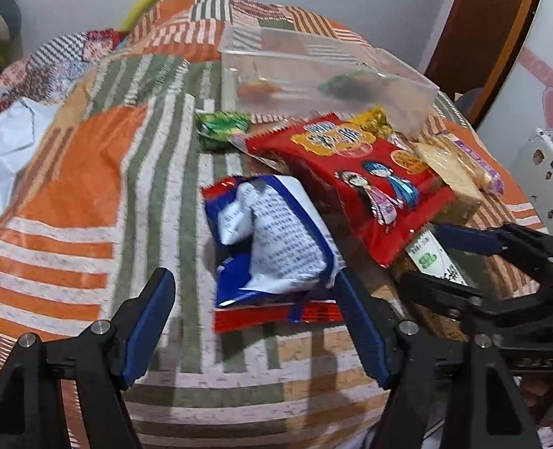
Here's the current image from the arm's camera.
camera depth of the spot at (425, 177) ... 0.147 metres.
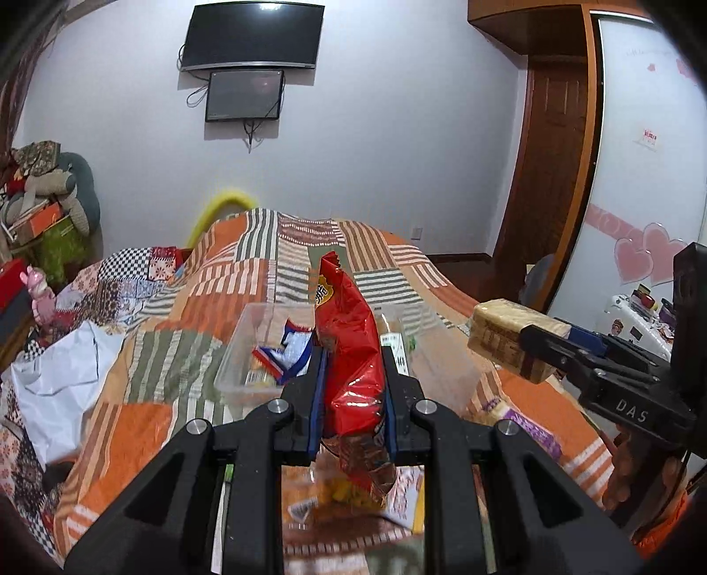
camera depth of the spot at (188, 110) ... 1.016 metres.
